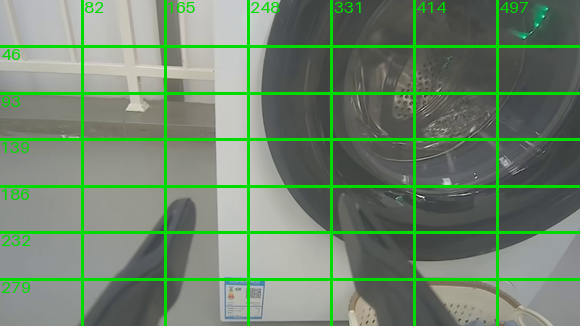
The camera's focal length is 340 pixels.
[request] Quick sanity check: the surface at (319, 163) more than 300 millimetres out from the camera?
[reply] Yes
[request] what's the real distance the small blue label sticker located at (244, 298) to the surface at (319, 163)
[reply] Around 291 millimetres
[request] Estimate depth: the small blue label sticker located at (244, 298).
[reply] Around 564 millimetres
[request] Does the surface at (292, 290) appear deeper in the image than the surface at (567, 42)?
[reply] Yes
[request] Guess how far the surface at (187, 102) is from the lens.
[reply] Around 1350 millimetres
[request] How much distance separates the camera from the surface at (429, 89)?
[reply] Around 467 millimetres
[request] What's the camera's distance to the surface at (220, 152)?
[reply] Around 432 millimetres
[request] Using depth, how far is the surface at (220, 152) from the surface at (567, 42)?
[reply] Around 443 millimetres
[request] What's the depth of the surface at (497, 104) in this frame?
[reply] Around 482 millimetres
